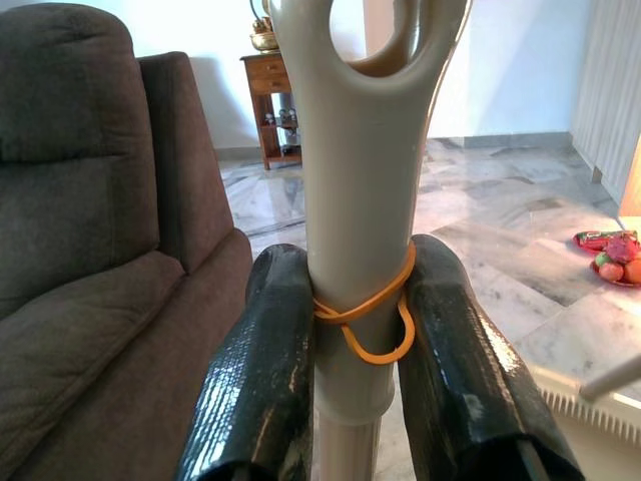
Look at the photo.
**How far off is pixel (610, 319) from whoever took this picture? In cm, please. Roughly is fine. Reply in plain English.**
In this image, the depth of pixel (610, 319) is roughly 111 centimetres.

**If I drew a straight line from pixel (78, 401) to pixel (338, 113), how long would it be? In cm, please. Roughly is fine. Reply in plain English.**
distance from pixel (78, 401) to pixel (338, 113) is roughly 58 centimetres

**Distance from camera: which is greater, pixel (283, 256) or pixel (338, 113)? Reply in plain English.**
When pixel (283, 256) and pixel (338, 113) are compared by camera distance, the farther is pixel (283, 256).

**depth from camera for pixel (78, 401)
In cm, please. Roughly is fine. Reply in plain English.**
Pixel (78, 401) is at a depth of 50 centimetres.

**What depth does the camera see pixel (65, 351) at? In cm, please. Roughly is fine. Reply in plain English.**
Pixel (65, 351) has a depth from the camera of 51 centimetres.

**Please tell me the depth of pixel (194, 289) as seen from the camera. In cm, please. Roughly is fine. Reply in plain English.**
From where the picture was taken, pixel (194, 289) is about 78 centimetres away.

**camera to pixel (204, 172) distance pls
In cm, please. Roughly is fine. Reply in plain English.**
From the viewpoint of this photo, pixel (204, 172) is 84 centimetres away.

